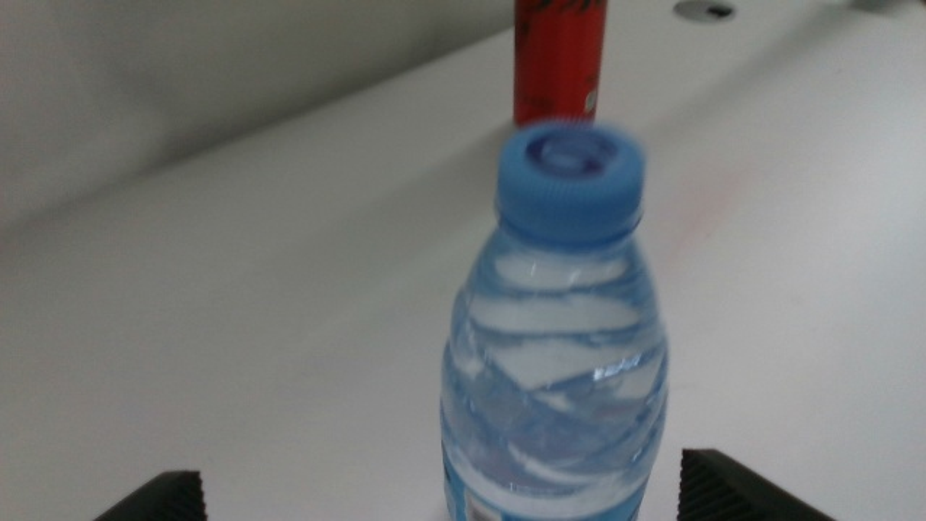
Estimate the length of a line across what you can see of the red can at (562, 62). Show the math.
Physical size ≈ 5.0 cm
Edge pixels: (516, 62), (600, 63)
Size in the image = sqrt((600 - 516)^2 + (63 - 62)^2) = 84 px
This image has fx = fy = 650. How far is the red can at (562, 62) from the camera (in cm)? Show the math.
Depth = focal length * physical size / size in the image = 650 * 5.0 / 84 = 38.7 cm
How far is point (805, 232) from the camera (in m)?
0.328
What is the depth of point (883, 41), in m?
0.490
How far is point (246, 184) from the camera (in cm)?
37.9
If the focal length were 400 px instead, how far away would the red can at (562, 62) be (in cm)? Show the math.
Depth = focal length * physical size / size in the image = 400 * 5.0 / 84 = 23.8 cm
